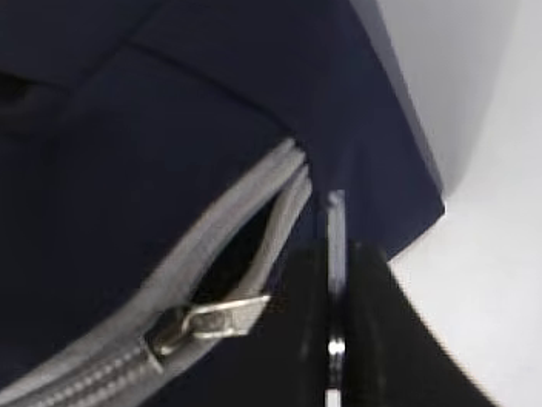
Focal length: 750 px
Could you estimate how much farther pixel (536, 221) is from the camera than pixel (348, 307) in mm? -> 167 mm
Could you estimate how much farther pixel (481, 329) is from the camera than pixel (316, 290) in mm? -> 198 mm
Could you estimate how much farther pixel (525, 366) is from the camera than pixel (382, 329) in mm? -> 207 mm
